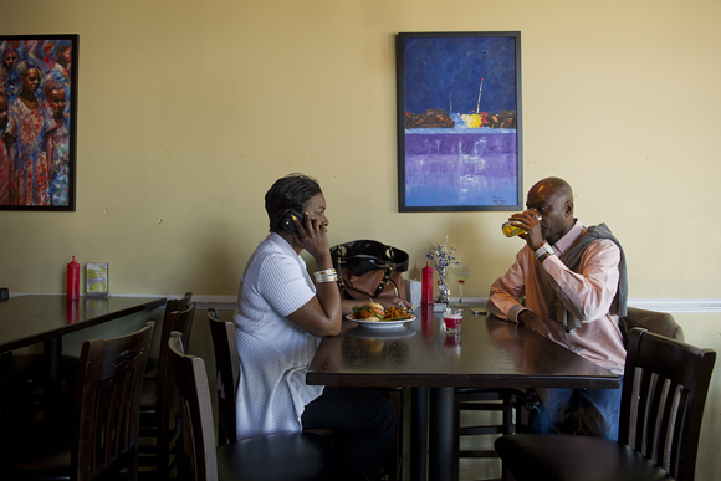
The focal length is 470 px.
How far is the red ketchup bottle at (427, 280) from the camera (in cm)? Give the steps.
Edge pixels: (427, 261), (426, 305)
Real size ≈ 24.7 cm
Apparent size = √((427 − 426)² + (305 − 261)²) = 44 px
Depth = focal length × real size / apparent size = 470 × 24.7 / 44 = 263.8 cm
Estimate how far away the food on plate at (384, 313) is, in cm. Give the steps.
Edge pixels: (352, 315), (411, 315)
Real size ≈ 25.5 cm
Apparent size = 411 − 352 = 59 px
Depth = focal length × real size / apparent size = 470 × 25.5 / 59 = 203.1 cm
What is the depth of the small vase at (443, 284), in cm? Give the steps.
Edge pixels: (444, 267), (442, 303)
Real size ≈ 20.0 cm
Apparent size = √((444 − 442)² + (303 − 267)²) = 36 px
Depth = focal length × real size / apparent size = 470 × 20.0 / 36 = 261.1 cm
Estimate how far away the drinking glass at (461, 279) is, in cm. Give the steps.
Edge pixels: (470, 267), (459, 305)
Real size ≈ 22.3 cm
Apparent size = √((470 − 459)² + (305 − 267)²) = 40 px
Depth = focal length × real size / apparent size = 470 × 22.3 / 40 = 262.0 cm
